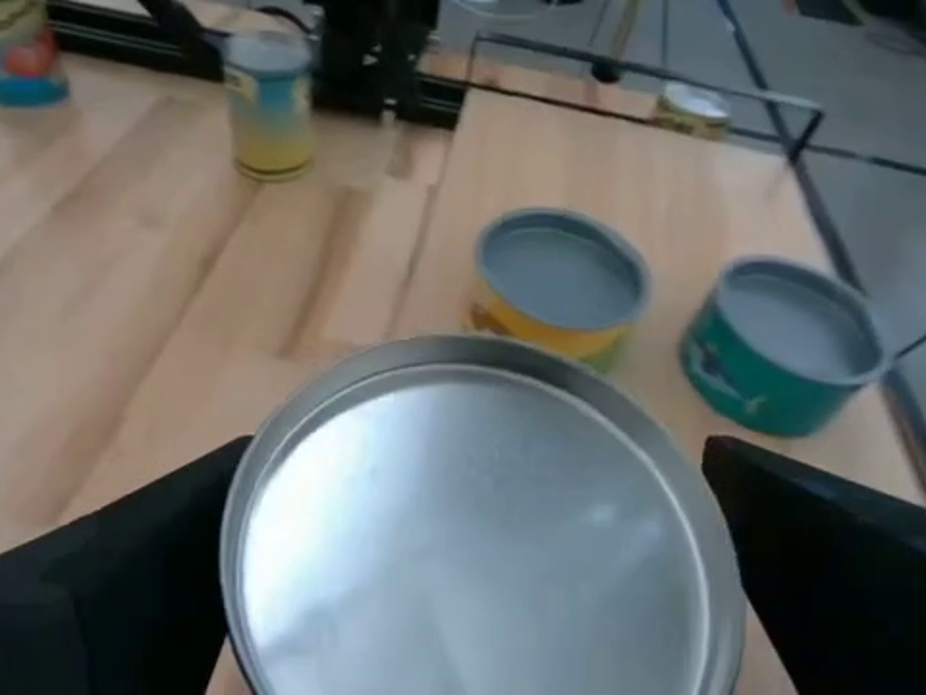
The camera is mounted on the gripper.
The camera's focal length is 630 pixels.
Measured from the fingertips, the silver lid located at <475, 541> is 2 centimetres away.
